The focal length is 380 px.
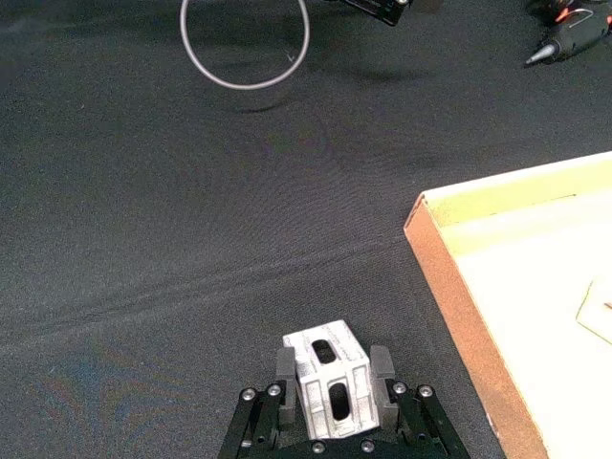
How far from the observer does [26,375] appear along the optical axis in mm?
190

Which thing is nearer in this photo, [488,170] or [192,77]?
[488,170]

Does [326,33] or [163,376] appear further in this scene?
[326,33]

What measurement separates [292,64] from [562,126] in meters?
0.224

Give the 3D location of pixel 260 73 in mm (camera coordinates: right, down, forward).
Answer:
(-36, -128, 304)

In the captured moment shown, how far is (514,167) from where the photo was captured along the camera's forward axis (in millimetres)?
274

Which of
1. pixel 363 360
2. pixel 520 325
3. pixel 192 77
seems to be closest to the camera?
pixel 363 360

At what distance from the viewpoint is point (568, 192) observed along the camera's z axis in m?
0.254

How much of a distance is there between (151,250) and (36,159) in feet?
0.368

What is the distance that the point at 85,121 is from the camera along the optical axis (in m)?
0.271

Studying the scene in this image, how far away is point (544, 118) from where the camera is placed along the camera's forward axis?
11.90 inches

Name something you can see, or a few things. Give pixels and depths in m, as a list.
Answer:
- angle iron (330, 382): 0.163 m

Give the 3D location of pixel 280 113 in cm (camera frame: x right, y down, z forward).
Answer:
(-1.9, -8.9, 28.5)

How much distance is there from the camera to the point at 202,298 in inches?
8.40

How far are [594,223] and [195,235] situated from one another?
26.3 cm

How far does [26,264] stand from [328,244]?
179mm

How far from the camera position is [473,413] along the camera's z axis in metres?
0.192

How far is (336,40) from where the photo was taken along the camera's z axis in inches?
13.05
